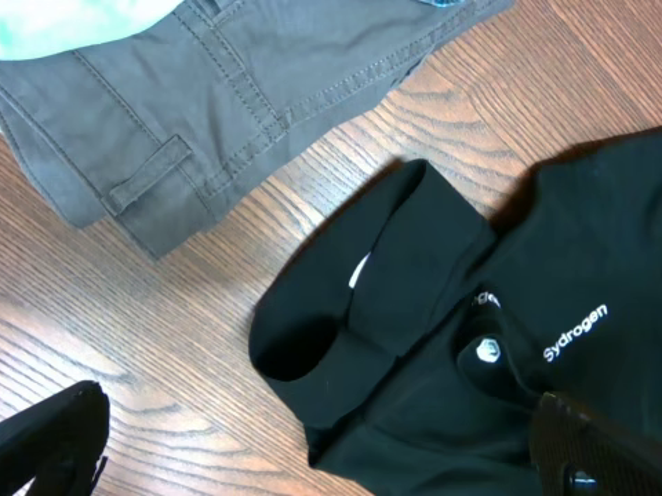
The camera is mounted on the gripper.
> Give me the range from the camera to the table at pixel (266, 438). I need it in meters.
0.319
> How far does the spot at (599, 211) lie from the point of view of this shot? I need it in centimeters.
32.7
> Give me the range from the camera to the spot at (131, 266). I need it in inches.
11.1
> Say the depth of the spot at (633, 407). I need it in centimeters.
37.7
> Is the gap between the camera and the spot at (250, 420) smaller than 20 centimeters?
no
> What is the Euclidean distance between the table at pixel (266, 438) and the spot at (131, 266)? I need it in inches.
6.0
